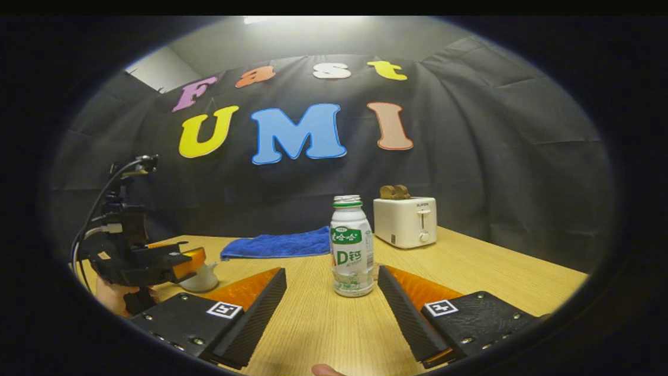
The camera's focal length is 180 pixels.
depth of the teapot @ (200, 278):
19.5 cm
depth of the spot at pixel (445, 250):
35.6 cm
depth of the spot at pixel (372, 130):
64.8 cm
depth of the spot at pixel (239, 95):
60.8 cm
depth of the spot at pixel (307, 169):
62.9 cm
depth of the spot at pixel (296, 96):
62.8 cm
